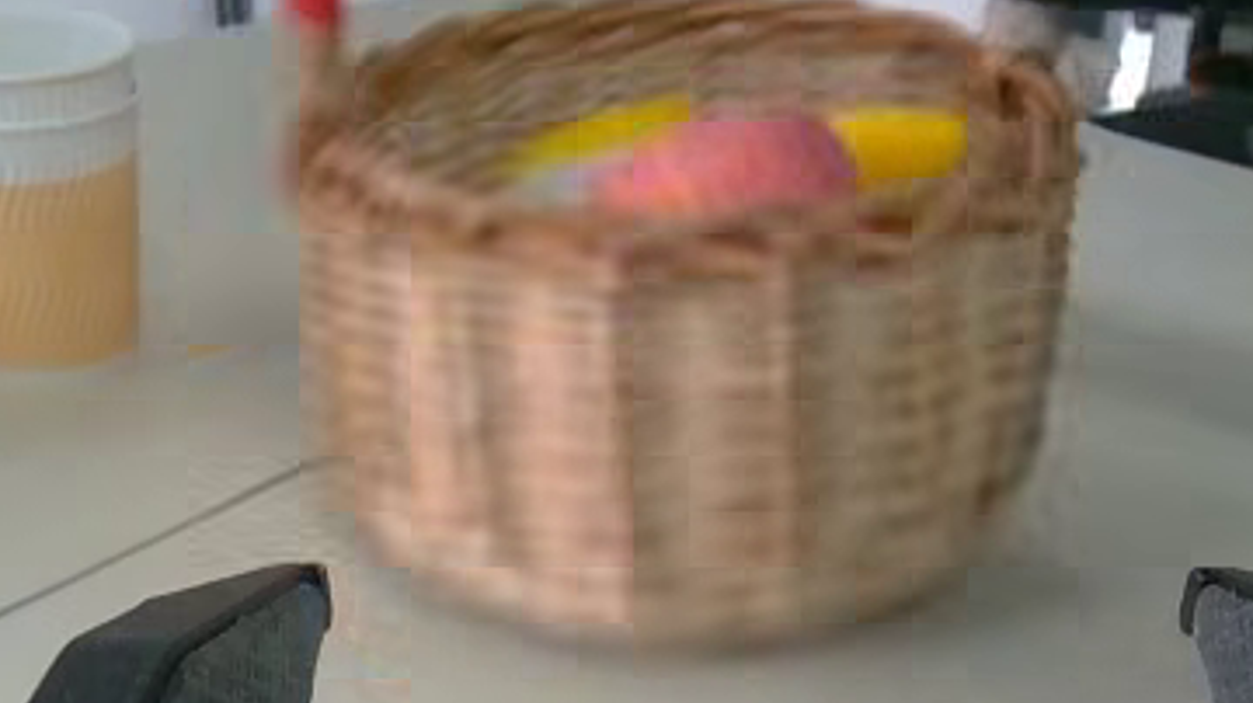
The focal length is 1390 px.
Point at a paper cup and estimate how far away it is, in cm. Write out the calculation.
Pixel: (19, 182)
Opposite edges: (5, 15), (5, 363)
Apparent size = 363 - 15 = 348 px
True size ≈ 10.6 cm
Distance = focal length × true size / apparent size = 1390 × 10.6 / 348 = 42.3 cm
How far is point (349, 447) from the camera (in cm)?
31.8
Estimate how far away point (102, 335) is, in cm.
42.8
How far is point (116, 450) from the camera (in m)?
0.392
